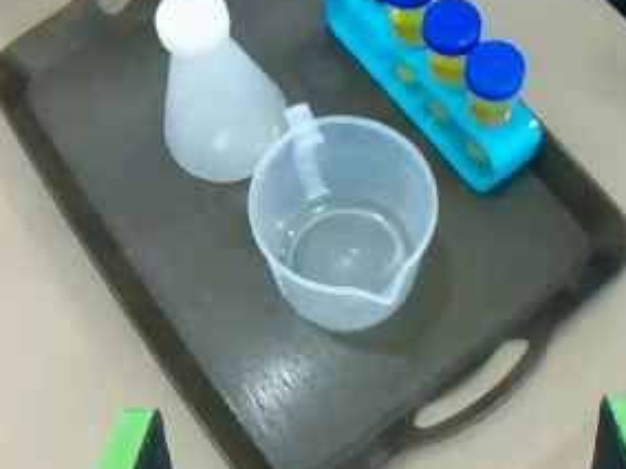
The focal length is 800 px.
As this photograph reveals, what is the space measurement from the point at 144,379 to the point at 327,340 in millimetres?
119

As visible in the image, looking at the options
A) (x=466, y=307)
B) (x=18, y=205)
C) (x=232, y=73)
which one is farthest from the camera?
(x=18, y=205)

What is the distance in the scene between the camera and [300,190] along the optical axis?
1.534 feet

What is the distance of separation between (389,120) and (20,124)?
0.256 metres

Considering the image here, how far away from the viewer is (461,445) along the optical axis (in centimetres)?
47.0

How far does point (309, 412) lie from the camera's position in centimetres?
47.9

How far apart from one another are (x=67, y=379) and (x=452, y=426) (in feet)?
0.806

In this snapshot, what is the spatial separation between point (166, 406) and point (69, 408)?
65 millimetres

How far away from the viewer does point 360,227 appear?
0.511m

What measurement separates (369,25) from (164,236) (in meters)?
0.192

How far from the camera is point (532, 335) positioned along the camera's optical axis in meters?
0.469

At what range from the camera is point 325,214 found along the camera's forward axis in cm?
51.4

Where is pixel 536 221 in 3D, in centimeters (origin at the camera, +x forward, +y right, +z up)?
(50.8, 14.5, 0.8)

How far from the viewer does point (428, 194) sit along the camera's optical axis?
0.400m

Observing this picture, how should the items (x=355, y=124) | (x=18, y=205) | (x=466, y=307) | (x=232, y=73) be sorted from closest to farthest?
(x=355, y=124)
(x=232, y=73)
(x=466, y=307)
(x=18, y=205)

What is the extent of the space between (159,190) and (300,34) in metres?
0.152

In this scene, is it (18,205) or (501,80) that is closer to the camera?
(501,80)

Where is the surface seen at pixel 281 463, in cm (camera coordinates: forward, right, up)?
(47.0, -2.0, -13.8)

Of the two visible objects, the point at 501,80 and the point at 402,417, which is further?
the point at 402,417

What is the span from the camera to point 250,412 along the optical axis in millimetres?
480

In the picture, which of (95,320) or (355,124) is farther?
(95,320)

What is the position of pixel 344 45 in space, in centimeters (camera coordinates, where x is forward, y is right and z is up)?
(55.9, 2.2, 13.5)

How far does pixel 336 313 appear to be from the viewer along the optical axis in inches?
17.29
